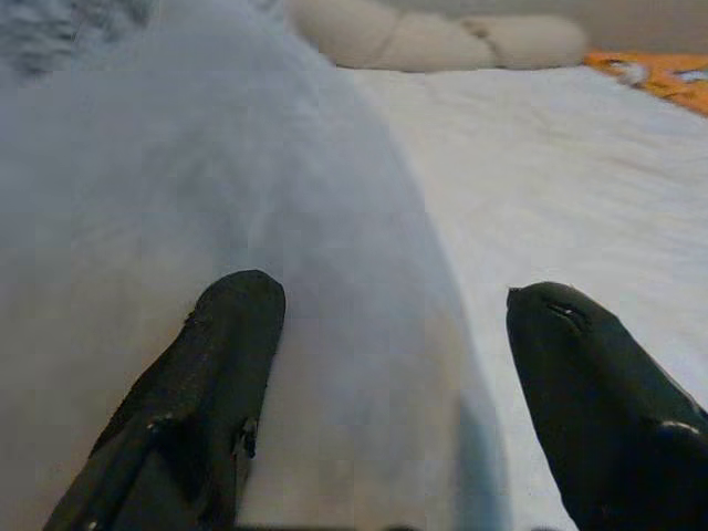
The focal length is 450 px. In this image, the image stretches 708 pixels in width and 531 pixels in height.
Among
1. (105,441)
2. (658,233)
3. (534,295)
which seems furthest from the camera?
(658,233)

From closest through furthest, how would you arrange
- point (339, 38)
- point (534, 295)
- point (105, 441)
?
point (105, 441)
point (534, 295)
point (339, 38)

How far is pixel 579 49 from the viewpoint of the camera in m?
1.004

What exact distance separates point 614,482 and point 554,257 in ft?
1.291

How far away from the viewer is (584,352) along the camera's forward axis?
73 mm

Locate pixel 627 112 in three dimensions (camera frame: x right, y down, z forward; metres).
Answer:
(0.477, -0.269, 0.790)

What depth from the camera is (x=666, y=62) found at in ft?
3.212

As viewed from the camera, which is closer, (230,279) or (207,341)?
(207,341)

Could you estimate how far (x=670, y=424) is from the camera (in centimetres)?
5.9

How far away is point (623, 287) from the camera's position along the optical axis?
0.393 meters

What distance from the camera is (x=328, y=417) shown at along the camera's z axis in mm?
100

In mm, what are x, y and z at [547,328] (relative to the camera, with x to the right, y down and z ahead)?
(35, 12, 84)

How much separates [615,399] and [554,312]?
2.1cm

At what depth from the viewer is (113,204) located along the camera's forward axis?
110mm

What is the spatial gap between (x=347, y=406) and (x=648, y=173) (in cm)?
62.9

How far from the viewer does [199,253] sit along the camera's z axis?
113 millimetres

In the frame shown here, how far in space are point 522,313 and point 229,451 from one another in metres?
0.062

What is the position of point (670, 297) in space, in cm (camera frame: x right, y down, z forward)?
(26.8, 2.7, 38.3)

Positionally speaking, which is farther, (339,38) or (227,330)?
(339,38)

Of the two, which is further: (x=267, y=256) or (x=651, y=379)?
(x=267, y=256)

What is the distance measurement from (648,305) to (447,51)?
746mm

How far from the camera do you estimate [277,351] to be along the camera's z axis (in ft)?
0.314
